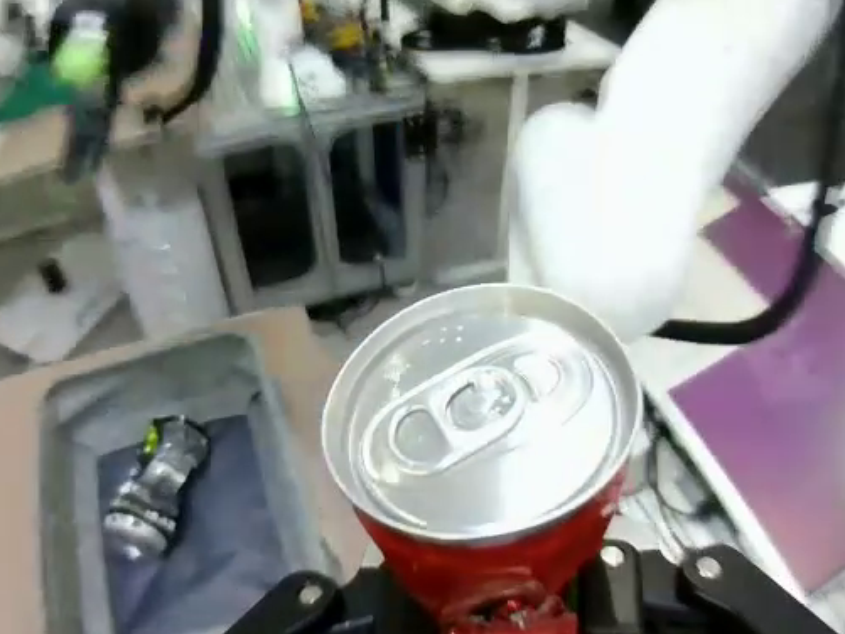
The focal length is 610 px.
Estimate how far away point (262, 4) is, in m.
1.35
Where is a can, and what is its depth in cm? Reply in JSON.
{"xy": [484, 417], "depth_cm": 9.3}
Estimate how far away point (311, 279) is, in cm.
195.5
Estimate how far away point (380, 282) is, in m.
2.00
